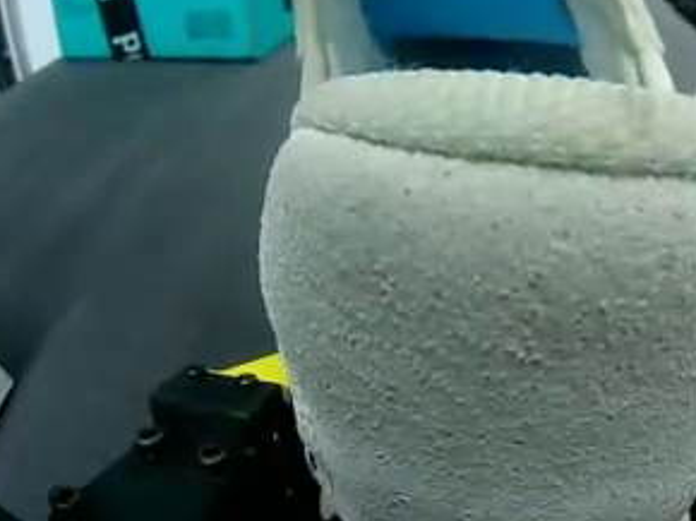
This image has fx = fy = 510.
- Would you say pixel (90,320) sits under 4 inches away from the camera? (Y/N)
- N.
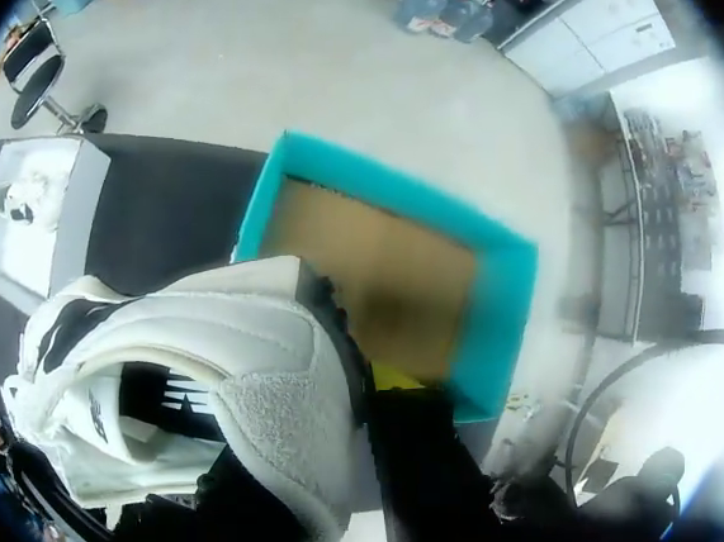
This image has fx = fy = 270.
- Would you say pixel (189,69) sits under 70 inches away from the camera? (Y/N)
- Y.
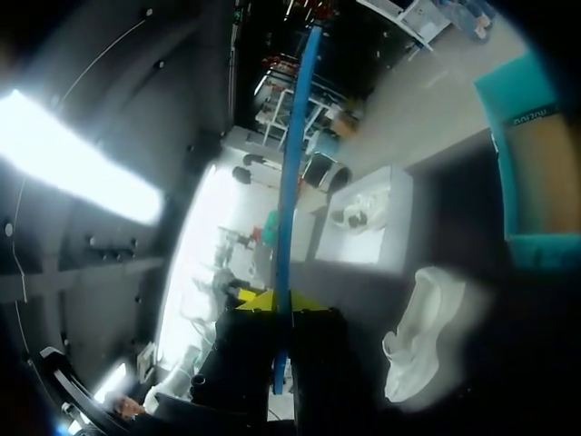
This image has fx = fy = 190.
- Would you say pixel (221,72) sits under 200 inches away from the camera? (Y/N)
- Y.
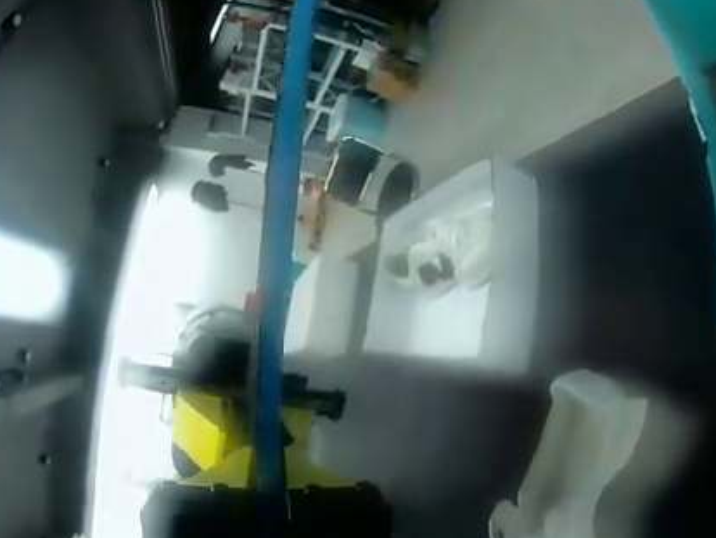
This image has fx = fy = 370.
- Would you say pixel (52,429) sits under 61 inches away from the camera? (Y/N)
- N.
